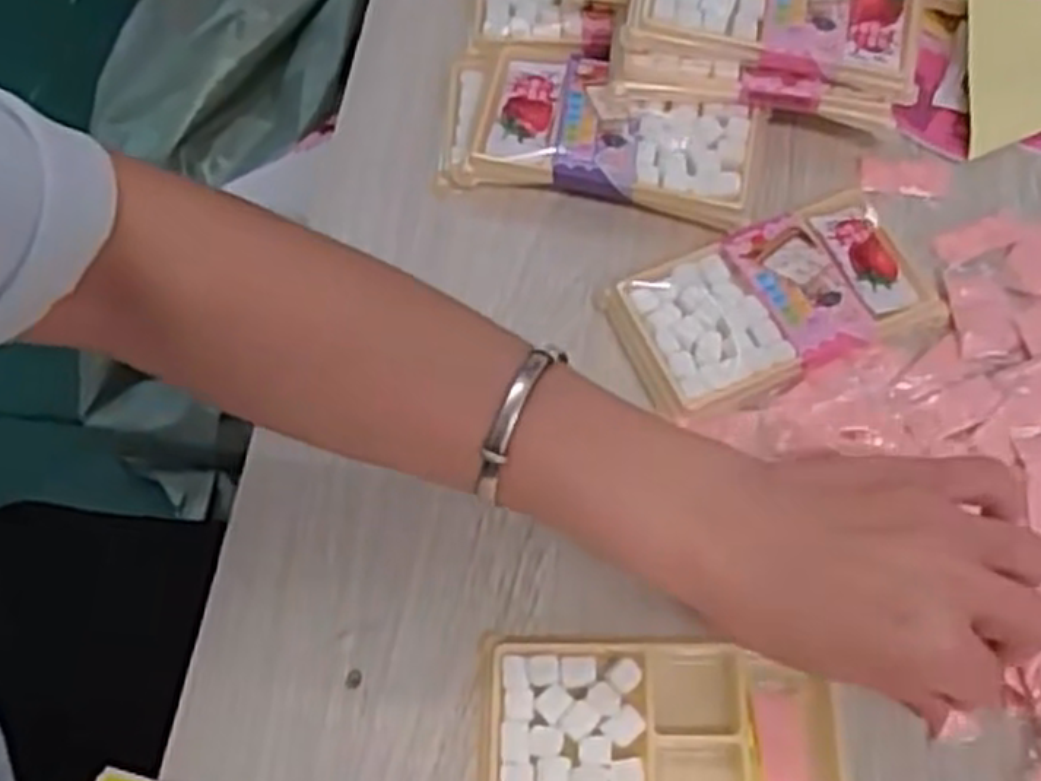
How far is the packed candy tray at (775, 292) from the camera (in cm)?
47.9
